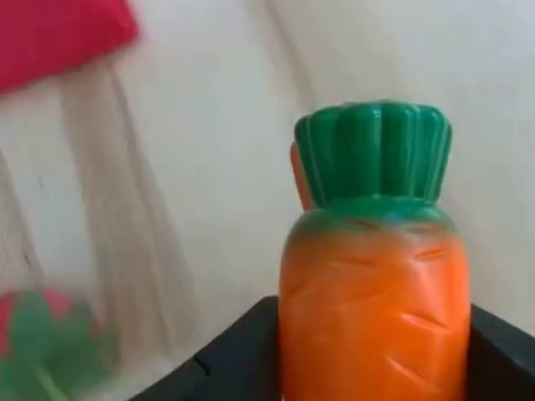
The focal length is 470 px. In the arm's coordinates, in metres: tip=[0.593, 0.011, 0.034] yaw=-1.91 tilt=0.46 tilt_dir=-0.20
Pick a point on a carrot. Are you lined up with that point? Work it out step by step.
Carrot: pixel (372, 277)
Where the gripper would land: (375, 319)
Error right in the image ≈ -0.001 m
Error up in the image ≈ 0.009 m
Image right, in the arm's axes = (cos(yaw), sin(yaw)) = (cos(-1.91), sin(-1.91)) = (-0.333, -0.943)
Image up, in the arm's axes = (-sin(yaw), cos(yaw)) = (0.943, -0.333)
Move = error right × image right + error up × image up = -0.001 × (-0.333, -0.943) + 0.009 × (0.943, -0.333) = (0.009, -0.002) m
Goal = tip + move = (0.593, 0.011) + (0.009, -0.002) = (0.602, 0.009) m
Length of the move = √(0.009² + (-0.002)²) = 0.009 m
Lined up (within 0.02 m)? 0.009 < 0.02, so yes
